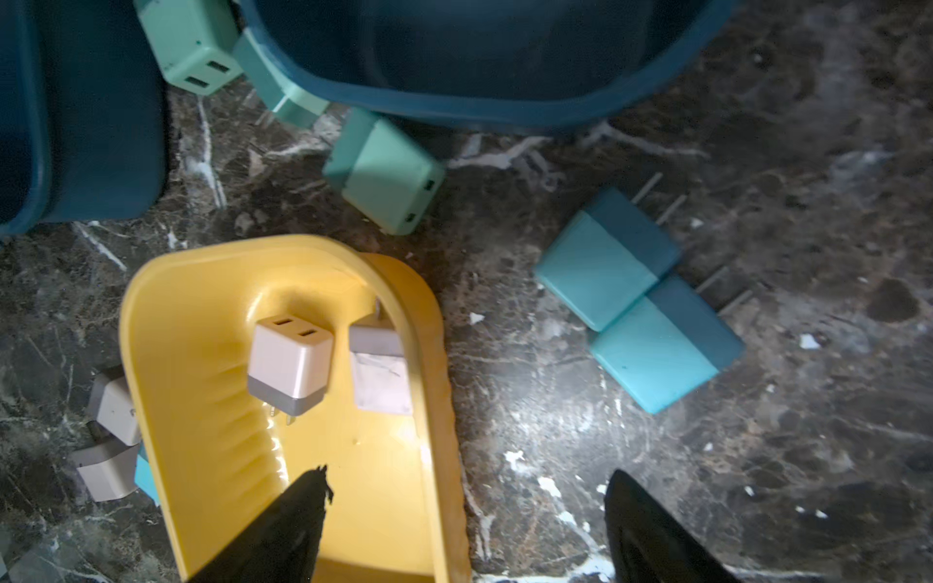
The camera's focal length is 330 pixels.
Operator: Let's figure out how wide the beige plug at (293, 347) is.
Robot: About 1.8 inches.
Operator: Depth estimate for the beige plug at (293, 347), please.
Robot: About 7.2 inches.
Operator: the depth at the yellow tray at (228, 454)?
Robot: About 8.0 inches.
